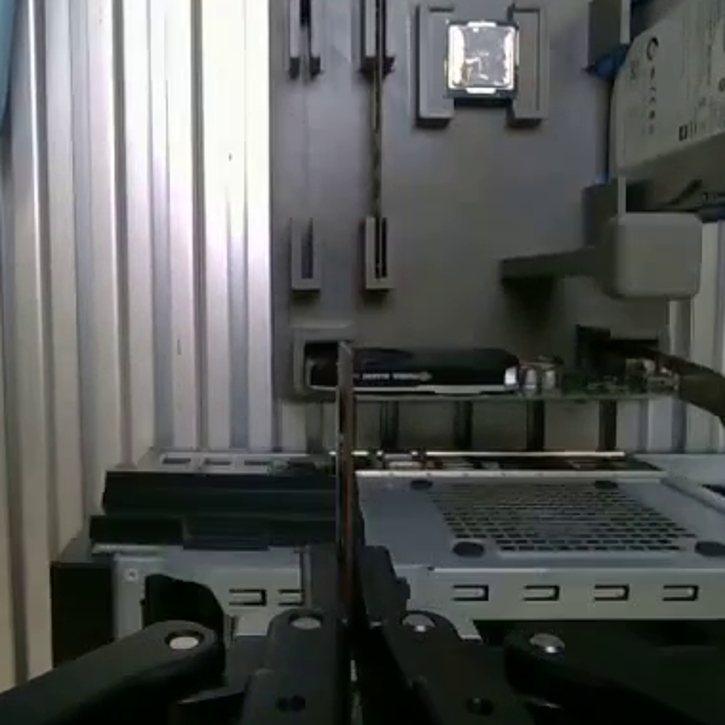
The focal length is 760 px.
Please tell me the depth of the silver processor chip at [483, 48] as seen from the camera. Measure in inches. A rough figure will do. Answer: Estimated at 14 inches.
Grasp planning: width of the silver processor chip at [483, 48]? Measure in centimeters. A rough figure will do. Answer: roughly 3 centimeters
